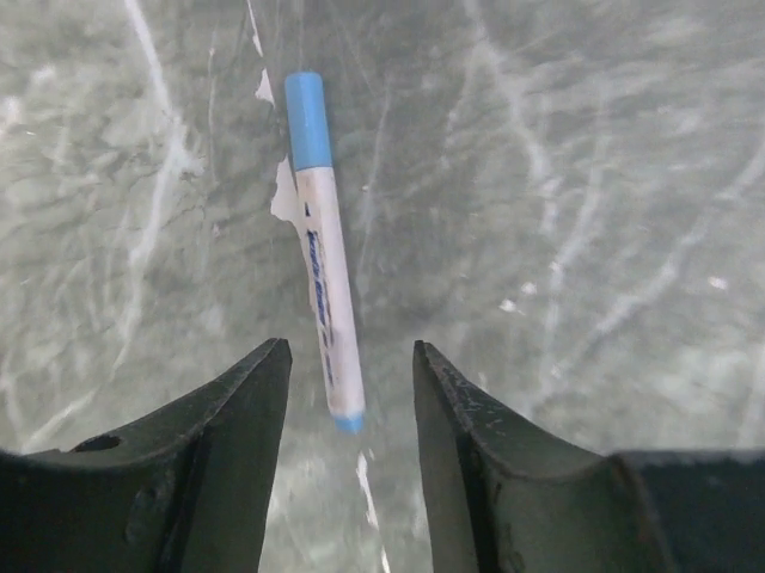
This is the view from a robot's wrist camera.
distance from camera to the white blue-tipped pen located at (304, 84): 16.7 cm.
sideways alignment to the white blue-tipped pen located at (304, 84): Left 1.7 cm.
